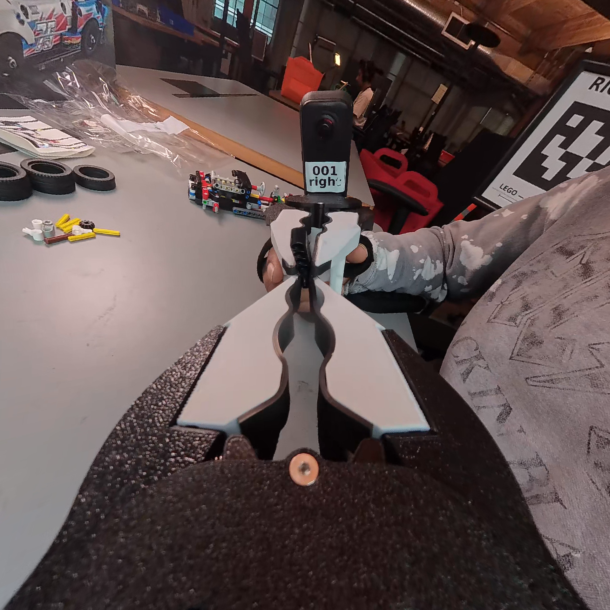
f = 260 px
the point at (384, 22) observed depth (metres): 4.42
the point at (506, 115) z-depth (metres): 4.68
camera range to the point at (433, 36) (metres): 4.42
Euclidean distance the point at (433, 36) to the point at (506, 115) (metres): 1.89
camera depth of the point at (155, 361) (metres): 0.21
